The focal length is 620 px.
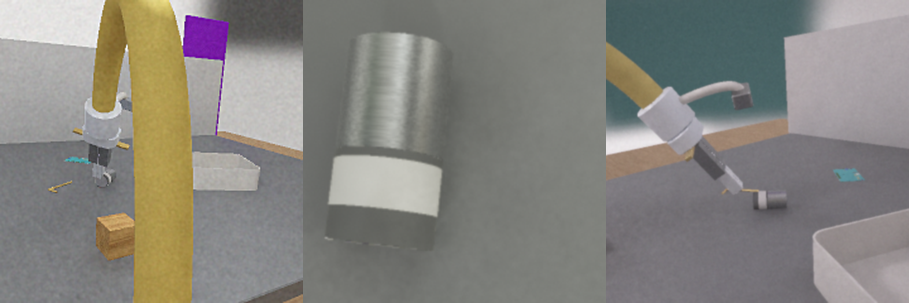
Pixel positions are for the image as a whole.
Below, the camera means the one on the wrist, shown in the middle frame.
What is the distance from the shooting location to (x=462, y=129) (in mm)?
205

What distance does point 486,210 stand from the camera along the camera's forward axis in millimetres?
199

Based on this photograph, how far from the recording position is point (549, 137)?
0.659 ft

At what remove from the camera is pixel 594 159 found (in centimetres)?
19.8

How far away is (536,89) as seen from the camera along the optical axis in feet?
0.669

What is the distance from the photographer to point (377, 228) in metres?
0.169

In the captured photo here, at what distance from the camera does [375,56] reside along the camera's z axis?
17.8 centimetres
